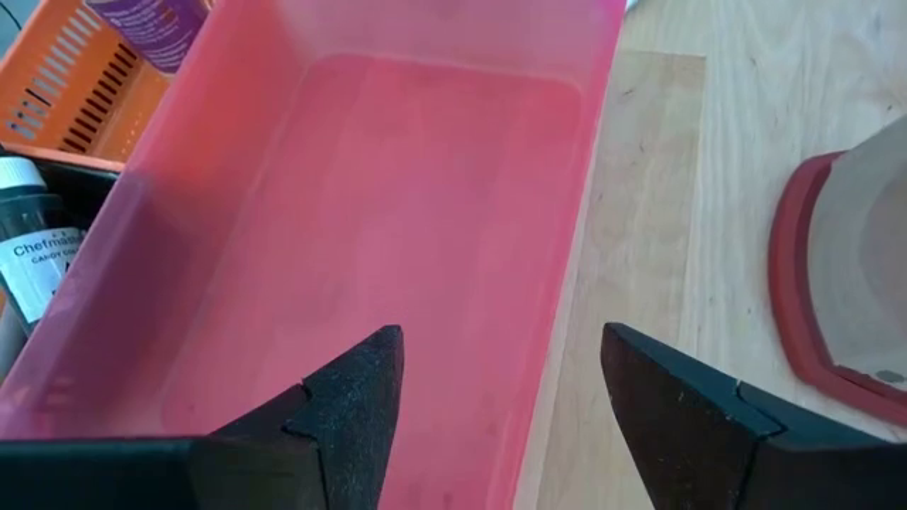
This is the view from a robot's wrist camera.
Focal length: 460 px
Estimate the vertical offset, in the tool frame, from the end-effector axis to the white cap. Answer in mm.
Moving 22 millimeters up aligns it.

Estimate the vertical offset, in the tool frame, from the end-effector axis to the orange basket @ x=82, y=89. Answer in mm.
Moving 58 millimeters up aligns it.

fingertips—the pink tray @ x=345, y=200 distance (mm)?
162 millimeters, roughly.

How much approach distance remains between the fingertips and the orange basket (mm)?
186 millimeters more.

After going 50 millimeters forward, am I still short of the white cap?
yes

